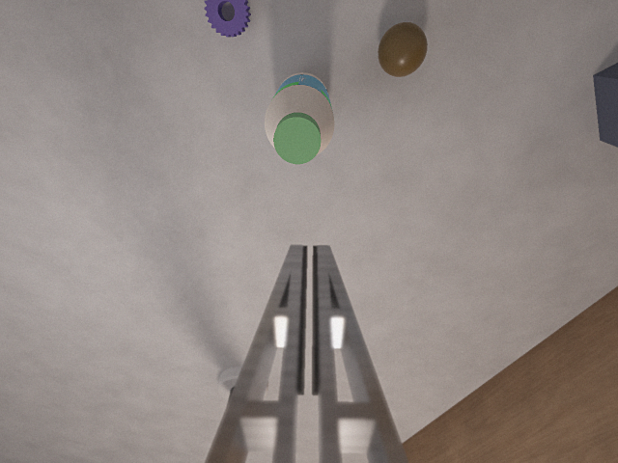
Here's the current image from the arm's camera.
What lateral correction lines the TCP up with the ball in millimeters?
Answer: 70 millimeters to the right
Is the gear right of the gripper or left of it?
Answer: left
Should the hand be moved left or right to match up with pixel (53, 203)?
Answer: left
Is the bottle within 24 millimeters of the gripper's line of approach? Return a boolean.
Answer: true
